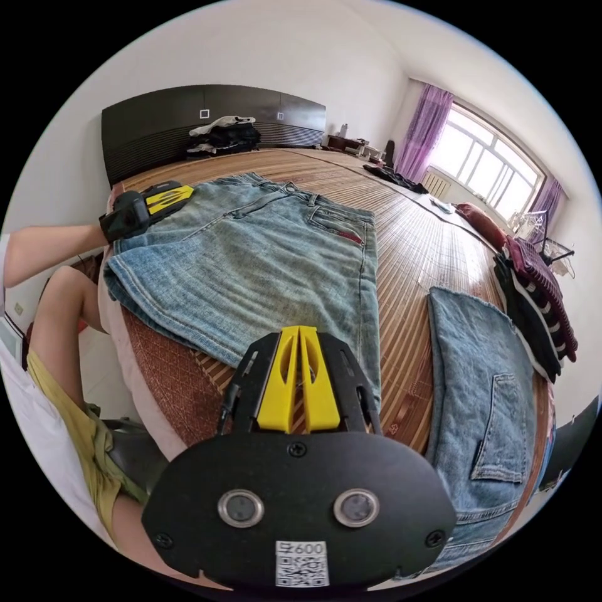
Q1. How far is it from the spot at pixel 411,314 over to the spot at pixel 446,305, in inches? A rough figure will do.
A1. Around 6 in, point to point.

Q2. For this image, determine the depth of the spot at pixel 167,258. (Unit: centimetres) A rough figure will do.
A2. I'd estimate 37 cm.

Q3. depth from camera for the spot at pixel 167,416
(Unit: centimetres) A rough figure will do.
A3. It's about 21 cm away.

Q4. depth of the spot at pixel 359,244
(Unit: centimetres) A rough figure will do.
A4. The depth is 51 cm.

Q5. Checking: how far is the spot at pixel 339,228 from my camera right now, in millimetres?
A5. I'd estimate 543 mm.

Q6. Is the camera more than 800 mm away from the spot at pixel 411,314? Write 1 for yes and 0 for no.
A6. 0

